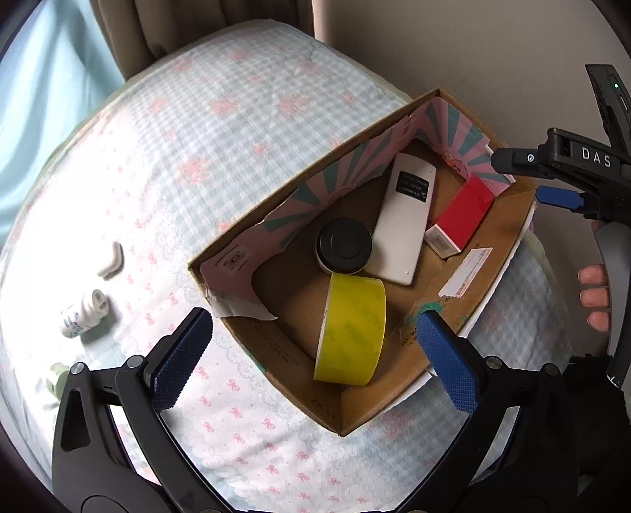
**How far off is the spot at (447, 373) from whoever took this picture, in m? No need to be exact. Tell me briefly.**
The spot at (447, 373) lies at roughly 0.07 meters from the camera.

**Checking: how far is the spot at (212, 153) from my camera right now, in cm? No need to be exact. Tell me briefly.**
The spot at (212, 153) lies at roughly 30 centimeters from the camera.

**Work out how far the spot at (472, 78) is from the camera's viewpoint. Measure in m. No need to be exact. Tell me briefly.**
The spot at (472, 78) sits 0.34 meters from the camera.

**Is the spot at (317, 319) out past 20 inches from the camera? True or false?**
false

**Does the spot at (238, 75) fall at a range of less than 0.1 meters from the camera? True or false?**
false

